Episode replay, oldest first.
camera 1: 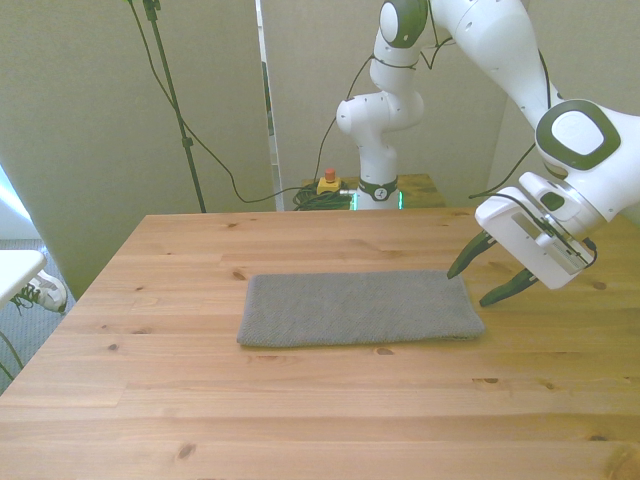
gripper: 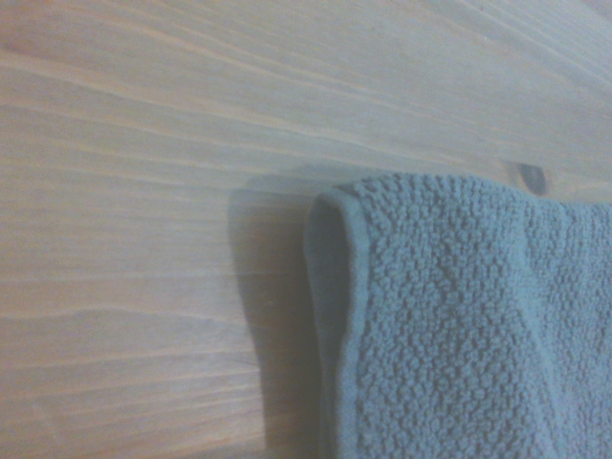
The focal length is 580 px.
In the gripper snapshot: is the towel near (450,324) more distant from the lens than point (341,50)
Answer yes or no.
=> no
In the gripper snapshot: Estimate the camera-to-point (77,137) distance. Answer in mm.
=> Somewhere near 131 mm.
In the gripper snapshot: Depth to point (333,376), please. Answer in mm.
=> It's about 154 mm away.
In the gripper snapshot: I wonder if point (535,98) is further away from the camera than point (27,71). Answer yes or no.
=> yes
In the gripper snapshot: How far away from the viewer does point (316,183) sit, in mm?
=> It's 181 mm away.
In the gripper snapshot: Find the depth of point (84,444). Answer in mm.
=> Roughly 124 mm.
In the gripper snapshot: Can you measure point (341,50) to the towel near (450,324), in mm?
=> I get 97 mm.
